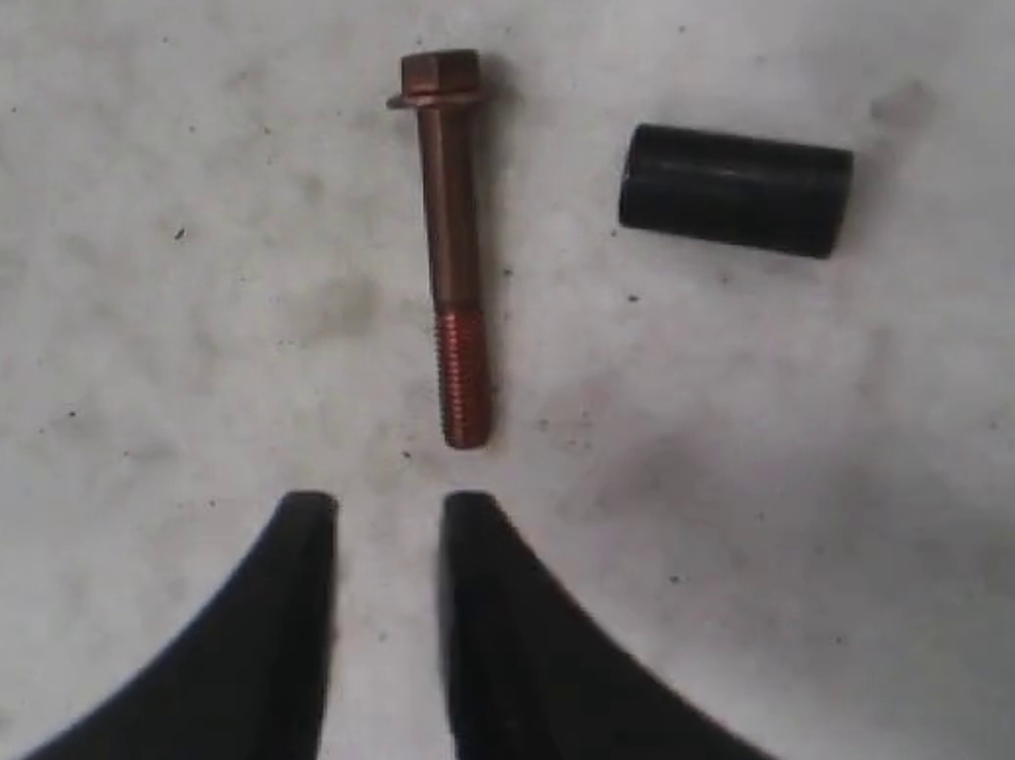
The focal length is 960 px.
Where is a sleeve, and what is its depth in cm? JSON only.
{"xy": [737, 192], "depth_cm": 15.2}
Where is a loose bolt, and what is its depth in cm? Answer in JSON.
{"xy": [449, 261], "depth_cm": 17.4}
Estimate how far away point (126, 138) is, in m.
0.206
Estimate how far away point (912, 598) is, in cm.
16.4
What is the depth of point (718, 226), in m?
0.155
